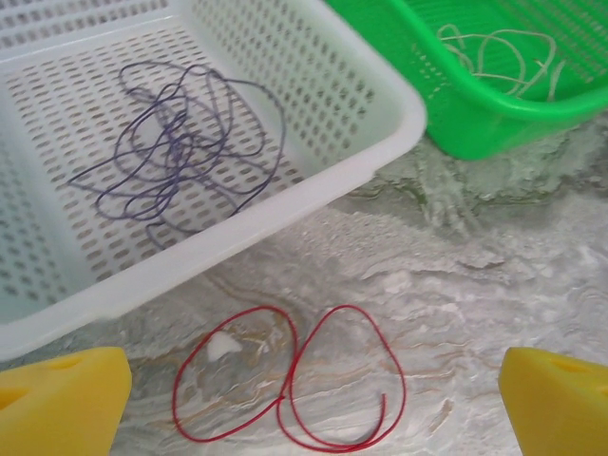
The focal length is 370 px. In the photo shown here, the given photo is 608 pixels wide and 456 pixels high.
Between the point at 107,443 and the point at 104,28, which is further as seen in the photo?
the point at 104,28

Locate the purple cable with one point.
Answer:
[176,143]

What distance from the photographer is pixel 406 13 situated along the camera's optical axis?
279 millimetres

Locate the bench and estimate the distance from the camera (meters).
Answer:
(494, 304), 0.278 meters

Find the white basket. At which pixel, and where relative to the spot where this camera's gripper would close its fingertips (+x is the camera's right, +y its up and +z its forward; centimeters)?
[404,119], offset (5.4, 9.8, 12.2)

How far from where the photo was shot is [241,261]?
27.4 centimetres

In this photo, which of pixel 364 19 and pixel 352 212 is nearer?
pixel 352 212

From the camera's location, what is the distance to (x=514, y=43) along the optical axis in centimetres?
43.5

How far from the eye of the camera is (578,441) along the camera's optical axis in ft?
0.221

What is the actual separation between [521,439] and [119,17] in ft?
1.463

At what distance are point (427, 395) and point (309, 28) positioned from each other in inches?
10.45

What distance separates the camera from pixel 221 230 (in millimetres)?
167

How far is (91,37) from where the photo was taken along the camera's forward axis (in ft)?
1.175

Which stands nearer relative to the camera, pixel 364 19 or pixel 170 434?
pixel 170 434

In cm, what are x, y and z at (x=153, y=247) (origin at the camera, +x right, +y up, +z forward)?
(-11.1, -1.3, 26.5)

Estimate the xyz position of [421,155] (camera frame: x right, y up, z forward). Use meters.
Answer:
(0.104, 0.067, 0.343)

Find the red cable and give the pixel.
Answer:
(287, 388)

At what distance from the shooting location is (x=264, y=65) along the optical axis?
1.044 ft

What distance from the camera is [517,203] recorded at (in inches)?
12.88

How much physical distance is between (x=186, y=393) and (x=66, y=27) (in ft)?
1.148

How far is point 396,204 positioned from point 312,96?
0.366ft
